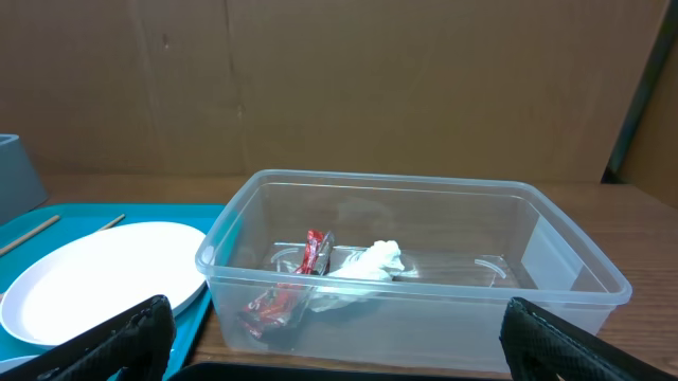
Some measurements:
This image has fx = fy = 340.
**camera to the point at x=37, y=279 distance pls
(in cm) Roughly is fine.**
around 35 centimeters

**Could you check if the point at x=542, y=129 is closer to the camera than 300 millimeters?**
no

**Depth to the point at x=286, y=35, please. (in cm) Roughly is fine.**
around 54 centimeters

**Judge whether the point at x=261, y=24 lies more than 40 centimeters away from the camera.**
yes

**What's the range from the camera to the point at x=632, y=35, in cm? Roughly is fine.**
around 54 centimeters

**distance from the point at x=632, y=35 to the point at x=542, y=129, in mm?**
around 184 millimeters

